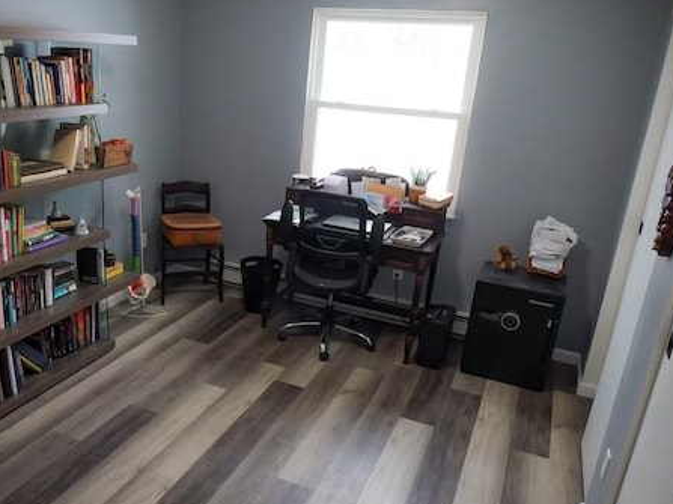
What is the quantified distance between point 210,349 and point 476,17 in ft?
8.23

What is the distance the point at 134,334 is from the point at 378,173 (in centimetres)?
185

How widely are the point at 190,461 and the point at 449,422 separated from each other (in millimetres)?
1306

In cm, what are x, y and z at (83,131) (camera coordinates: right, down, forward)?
(-134, -64, 301)

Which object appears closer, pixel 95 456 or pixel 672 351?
pixel 672 351

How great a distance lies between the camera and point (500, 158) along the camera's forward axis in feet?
12.0

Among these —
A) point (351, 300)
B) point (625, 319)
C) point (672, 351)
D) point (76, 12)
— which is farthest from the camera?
point (351, 300)

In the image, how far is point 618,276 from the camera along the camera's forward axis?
3.19 m

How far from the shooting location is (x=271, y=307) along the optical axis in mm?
4028

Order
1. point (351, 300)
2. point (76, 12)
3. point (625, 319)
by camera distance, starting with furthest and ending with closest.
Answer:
point (351, 300), point (76, 12), point (625, 319)

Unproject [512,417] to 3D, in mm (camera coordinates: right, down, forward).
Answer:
(900, 855, 3080)

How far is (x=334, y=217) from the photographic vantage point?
3653 mm

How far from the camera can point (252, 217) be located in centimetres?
433

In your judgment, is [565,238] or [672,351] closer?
[672,351]

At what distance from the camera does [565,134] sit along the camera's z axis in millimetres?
3522

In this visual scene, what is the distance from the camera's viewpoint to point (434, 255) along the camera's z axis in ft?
11.9

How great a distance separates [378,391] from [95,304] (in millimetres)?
1660

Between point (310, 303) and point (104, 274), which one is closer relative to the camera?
point (104, 274)

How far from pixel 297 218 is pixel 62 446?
1.92 m

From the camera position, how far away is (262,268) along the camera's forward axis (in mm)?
3976

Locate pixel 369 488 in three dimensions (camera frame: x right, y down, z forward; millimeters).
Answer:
(135, 988, 2436)

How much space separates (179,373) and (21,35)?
1.82m

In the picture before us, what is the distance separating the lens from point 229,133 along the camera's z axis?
4.23 meters
